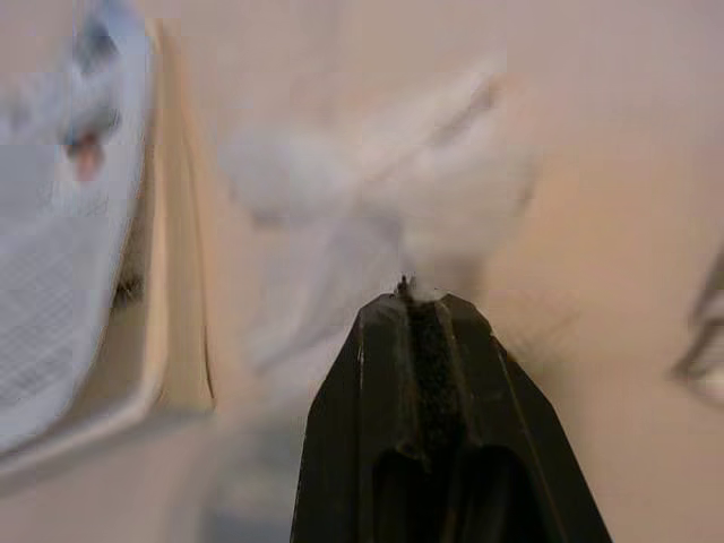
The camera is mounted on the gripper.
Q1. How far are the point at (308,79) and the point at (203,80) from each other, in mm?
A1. 59mm

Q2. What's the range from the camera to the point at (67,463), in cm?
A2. 13.9cm

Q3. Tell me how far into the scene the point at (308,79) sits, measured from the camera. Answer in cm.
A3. 17.9cm

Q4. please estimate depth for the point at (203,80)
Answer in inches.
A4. 8.1in

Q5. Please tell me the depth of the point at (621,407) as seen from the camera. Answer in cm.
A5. 9.5cm

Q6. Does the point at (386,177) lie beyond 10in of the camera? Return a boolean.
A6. false

